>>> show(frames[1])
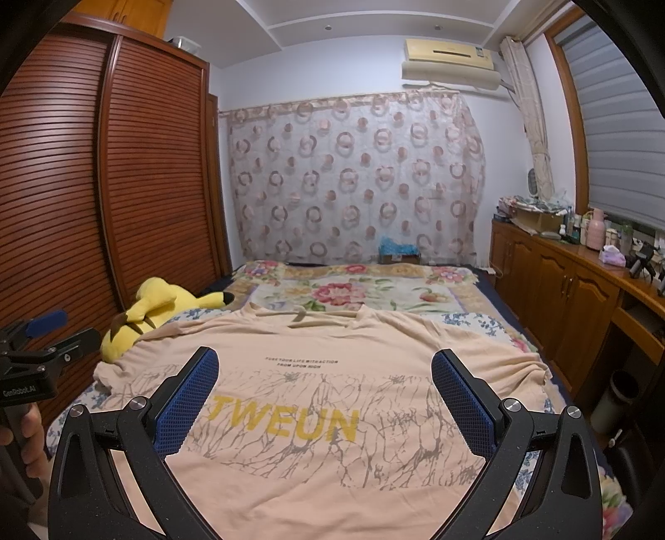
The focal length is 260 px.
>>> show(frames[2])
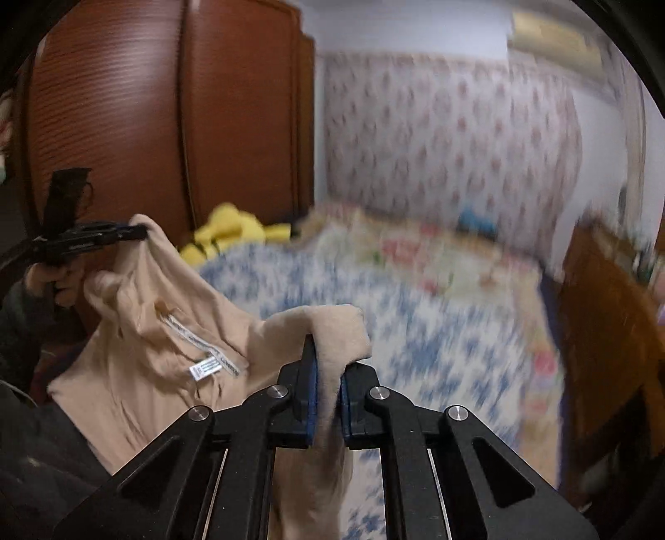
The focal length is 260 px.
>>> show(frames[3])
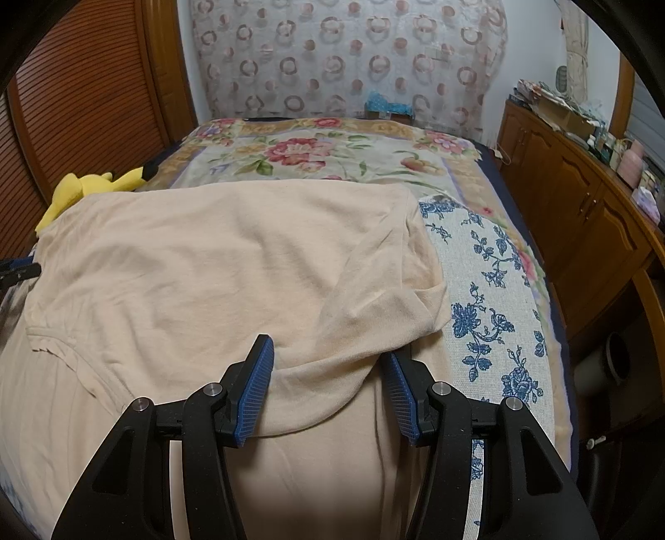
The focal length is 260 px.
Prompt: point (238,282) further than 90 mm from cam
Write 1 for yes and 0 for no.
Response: 1

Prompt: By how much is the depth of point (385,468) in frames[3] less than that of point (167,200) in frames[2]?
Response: 800 mm

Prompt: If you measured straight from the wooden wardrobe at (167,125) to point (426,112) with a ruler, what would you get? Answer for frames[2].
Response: Around 1828 mm

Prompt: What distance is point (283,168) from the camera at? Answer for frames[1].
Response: Around 2095 mm

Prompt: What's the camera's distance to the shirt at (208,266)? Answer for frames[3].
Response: Around 161 mm

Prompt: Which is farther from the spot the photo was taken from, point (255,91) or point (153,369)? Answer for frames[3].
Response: Point (255,91)

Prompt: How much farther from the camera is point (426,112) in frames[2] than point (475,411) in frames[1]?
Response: 1568 mm

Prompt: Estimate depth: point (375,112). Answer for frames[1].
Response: Around 1793 mm

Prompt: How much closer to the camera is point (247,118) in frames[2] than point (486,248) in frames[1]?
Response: 931 mm

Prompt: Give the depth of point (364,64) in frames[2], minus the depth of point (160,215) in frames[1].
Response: 680 mm

